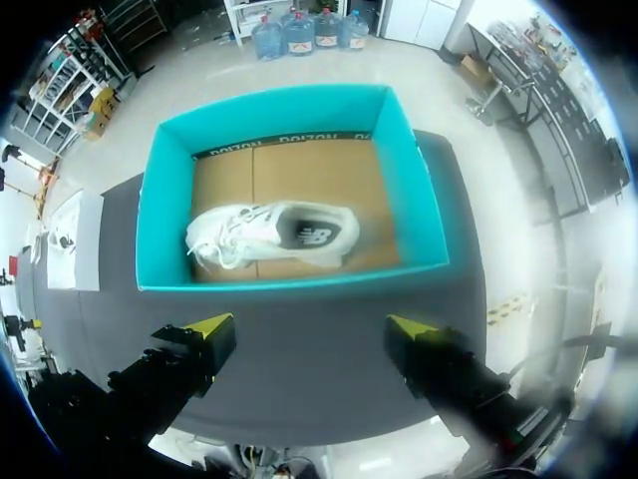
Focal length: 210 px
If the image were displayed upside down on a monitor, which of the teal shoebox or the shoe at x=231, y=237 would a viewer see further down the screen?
the teal shoebox
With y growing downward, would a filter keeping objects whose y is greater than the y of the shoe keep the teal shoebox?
no
